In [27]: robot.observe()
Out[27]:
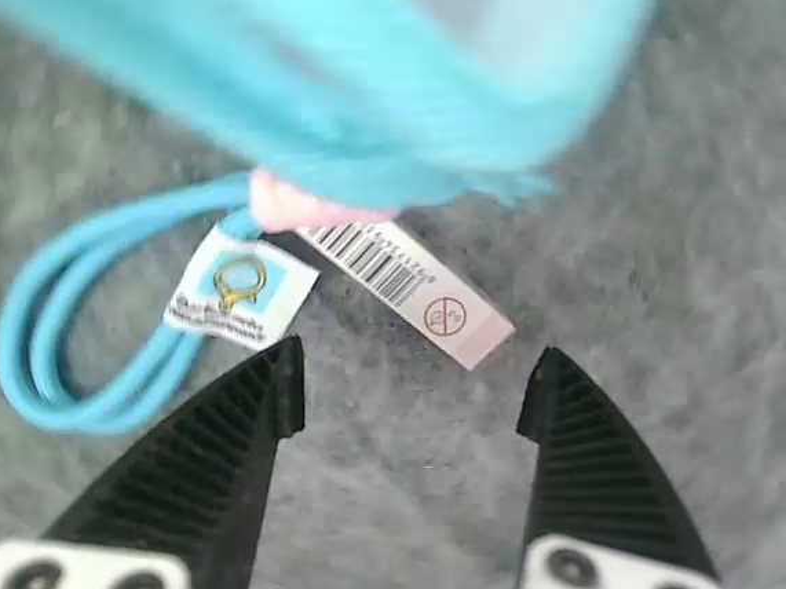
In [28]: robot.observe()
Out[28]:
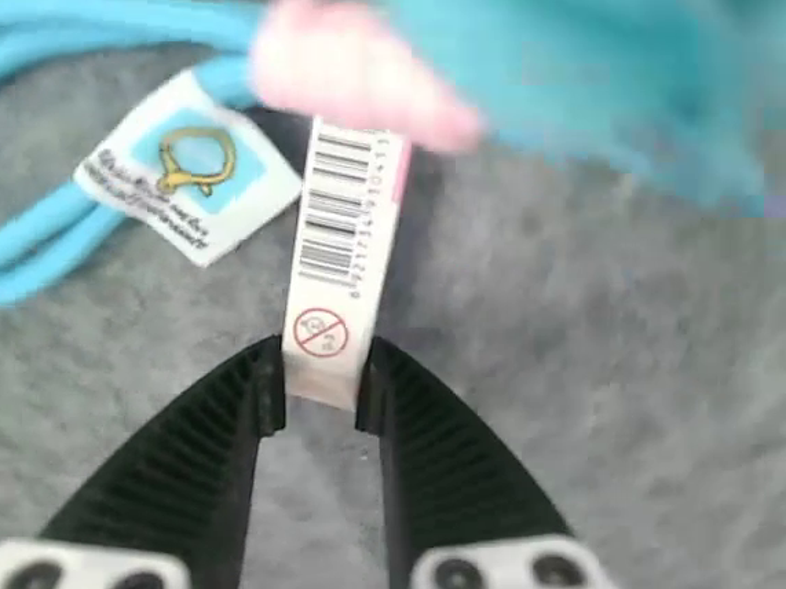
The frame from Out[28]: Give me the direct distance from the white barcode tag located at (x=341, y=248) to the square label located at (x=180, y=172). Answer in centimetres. 3.0 cm.
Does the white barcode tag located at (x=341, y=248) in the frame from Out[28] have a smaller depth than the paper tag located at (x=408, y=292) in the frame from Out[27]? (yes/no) Yes.
